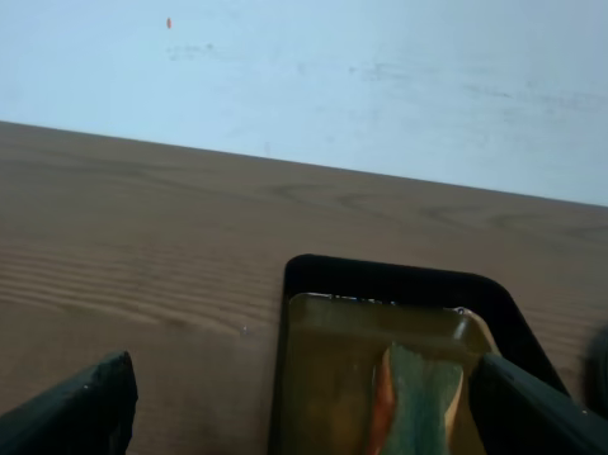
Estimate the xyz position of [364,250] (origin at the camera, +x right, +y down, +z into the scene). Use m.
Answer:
(0.064, 0.024, 0.434)

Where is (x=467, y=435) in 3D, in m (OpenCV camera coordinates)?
(0.105, 0.134, 0.262)

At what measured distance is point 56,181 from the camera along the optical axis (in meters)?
0.47

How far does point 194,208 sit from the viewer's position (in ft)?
1.50

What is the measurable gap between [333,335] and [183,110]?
392 mm

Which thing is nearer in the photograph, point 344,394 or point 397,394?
point 397,394

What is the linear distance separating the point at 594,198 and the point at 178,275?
611 mm

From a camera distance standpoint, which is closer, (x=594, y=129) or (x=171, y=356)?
(x=171, y=356)

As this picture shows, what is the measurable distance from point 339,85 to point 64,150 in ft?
1.22

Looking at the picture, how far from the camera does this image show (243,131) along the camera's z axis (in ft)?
1.89

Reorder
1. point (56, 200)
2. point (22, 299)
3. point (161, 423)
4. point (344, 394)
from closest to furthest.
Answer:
point (161, 423) → point (344, 394) → point (22, 299) → point (56, 200)

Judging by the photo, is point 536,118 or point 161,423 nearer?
point 161,423

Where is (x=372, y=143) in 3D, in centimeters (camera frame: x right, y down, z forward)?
(9.6, -11.8, 58.0)

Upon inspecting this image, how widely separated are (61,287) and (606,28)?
0.66 meters

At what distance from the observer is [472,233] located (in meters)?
0.50

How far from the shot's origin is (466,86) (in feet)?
1.76

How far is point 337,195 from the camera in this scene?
1.738ft

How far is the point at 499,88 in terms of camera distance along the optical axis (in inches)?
21.15

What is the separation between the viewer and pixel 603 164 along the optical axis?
589mm

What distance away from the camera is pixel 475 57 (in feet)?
1.70

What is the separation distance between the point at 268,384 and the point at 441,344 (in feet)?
0.47

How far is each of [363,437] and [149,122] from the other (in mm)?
493

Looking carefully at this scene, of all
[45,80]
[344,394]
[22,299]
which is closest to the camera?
[344,394]
